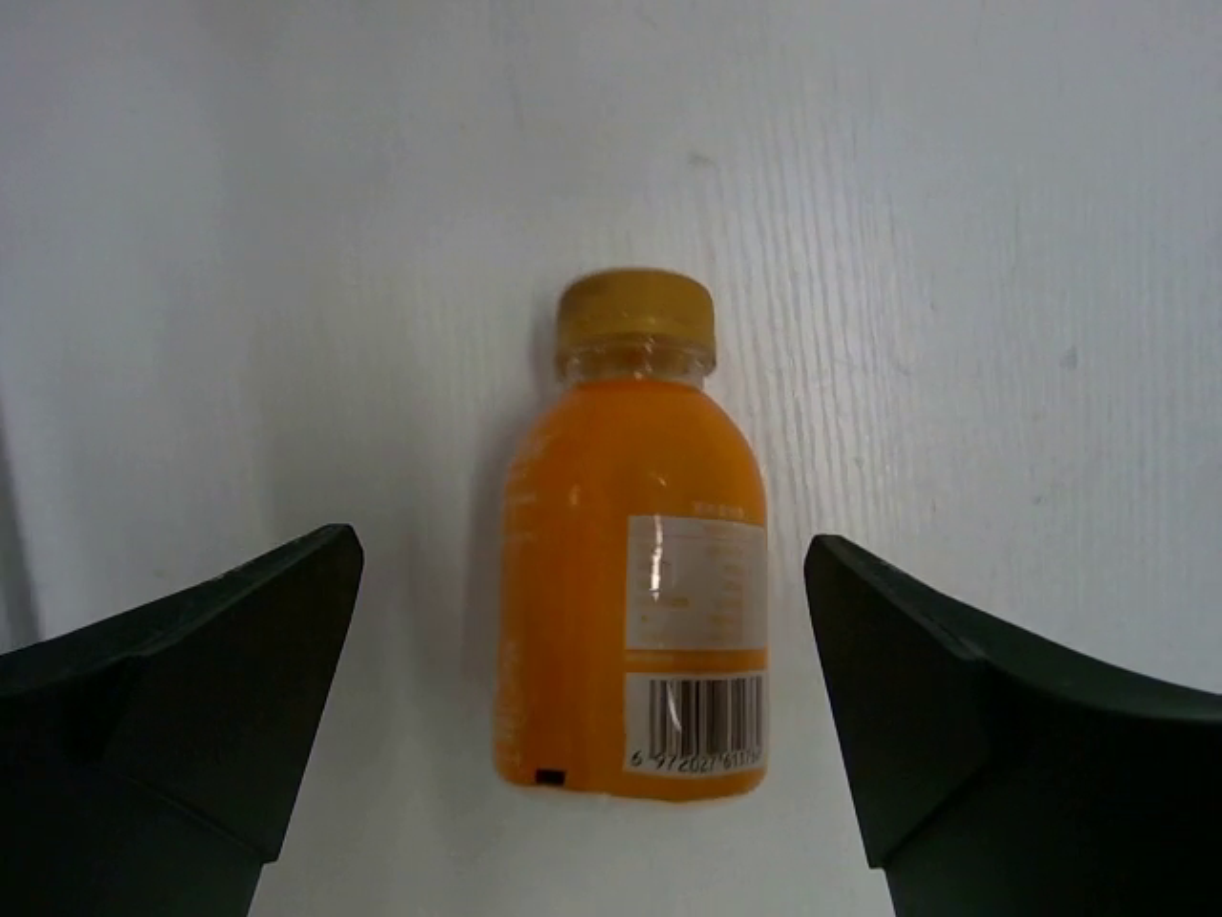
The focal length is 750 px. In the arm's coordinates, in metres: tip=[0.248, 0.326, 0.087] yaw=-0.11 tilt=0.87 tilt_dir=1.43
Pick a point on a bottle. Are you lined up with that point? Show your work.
Bottle: pixel (634, 564)
Going straight down, the gripper lands at: (580, 551)
Offset right in the image ≈ 0.011 m
Offset up in the image ≈ -0.002 m
Image right, in the arm's axes = (cos(yaw), sin(yaw)) = (cos(-0.11), sin(-0.11)) = (0.994, -0.110)
Image up, in the arm's axes = (-sin(yaw), cos(yaw)) = (0.110, 0.994)
Move = offset right × image right + offset up × image up = 0.011 × (0.994, -0.110) + (-0.002) × (0.110, 0.994) = (0.011, -0.003) m
Goal = tip + move = (0.248, 0.326) + (0.011, -0.003) = (0.259, 0.323) m
Distance to move = √(0.011² + (-0.003)²) = 0.011 m
Lined up (within 0.02 m)? 0.011 < 0.02, so yes
